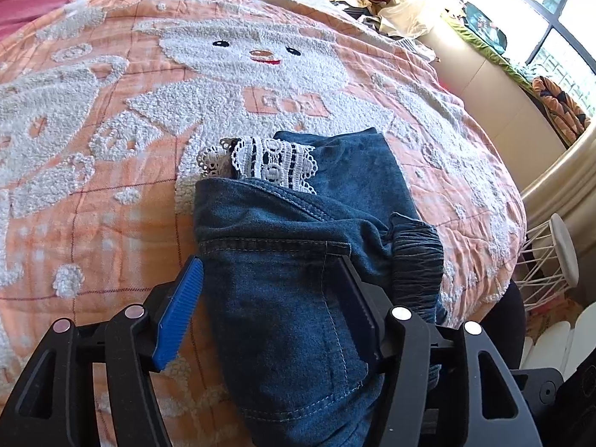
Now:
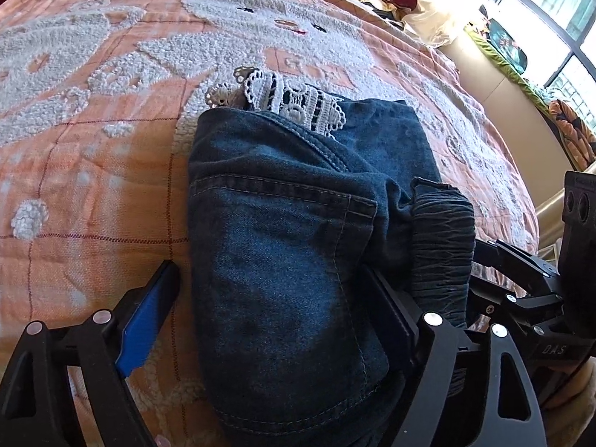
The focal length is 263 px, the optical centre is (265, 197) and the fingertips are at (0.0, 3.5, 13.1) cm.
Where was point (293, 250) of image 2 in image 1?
[287, 289]
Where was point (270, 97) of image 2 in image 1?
[253, 161]
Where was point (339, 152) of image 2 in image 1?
[315, 202]
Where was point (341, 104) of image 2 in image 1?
[313, 153]
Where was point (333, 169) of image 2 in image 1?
[311, 220]
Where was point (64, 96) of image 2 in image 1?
[70, 163]
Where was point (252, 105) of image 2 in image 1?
[239, 172]
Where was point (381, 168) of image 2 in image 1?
[353, 201]
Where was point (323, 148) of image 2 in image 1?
[301, 202]
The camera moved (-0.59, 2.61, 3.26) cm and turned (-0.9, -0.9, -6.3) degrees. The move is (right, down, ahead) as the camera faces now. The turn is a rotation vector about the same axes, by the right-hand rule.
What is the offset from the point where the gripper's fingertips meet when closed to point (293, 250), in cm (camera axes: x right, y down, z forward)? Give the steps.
Same point in image 1: (287, 289)
Lens distortion: too large to triangulate
Depth by eye: about 9.2 cm
Right of the camera = (x - centre x) * depth / focal length = (293 - 265) * 9.2 / 263 = 1.0 cm
Down from the camera = (y - centre y) * depth / focal length = (250 - 197) * 9.2 / 263 = 1.9 cm
Offset = (right, down, depth) - fingertips = (1.0, 1.9, 9.2) - (0.0, 3.5, 13.1) = (1.0, -1.6, -3.9) cm
Between the fingers? no
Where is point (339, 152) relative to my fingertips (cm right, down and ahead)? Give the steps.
Same point in image 1: (315, 202)
Lens distortion: small
With the camera's turn undone = (315, 202) rotated by (0.9, 0.9, 6.3) degrees = (319, 204)
Shift in y = 204 - 152 = 52 px
Pixels from centre = 204 - 197 = 7 px
Depth = (focal length * move down - pixels from centre * move ahead) / shift = (263 * 2.61 - 7 * 3.26) / 52 = (686.43 - 22.82) / 52 = 663.61 / 52 = 12.8 cm
Right of the camera: about 3.8 cm
Down from the camera: about -2.3 cm
Offset = (right, down, depth) - fingertips = (3.8, -2.3, 12.8) - (0.0, 3.5, 13.1) = (3.8, -5.8, -0.3) cm
Between the fingers? no
